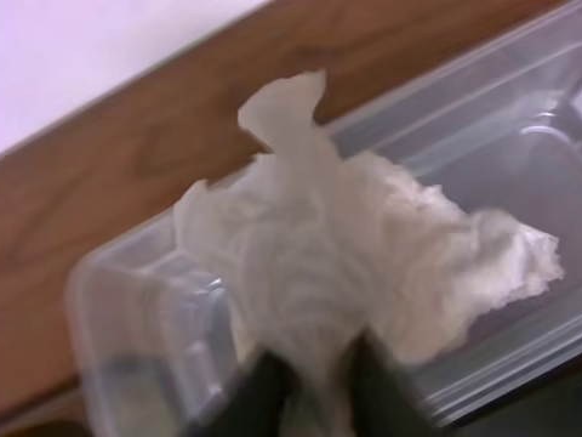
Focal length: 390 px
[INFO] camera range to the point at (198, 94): 0.353m
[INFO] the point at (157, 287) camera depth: 0.270m
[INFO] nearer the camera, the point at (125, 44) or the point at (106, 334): the point at (106, 334)
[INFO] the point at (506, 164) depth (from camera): 0.264m
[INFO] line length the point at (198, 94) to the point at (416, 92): 0.219m
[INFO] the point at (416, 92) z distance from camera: 0.197m
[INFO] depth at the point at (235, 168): 0.318m
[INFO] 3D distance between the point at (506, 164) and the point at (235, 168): 0.201m
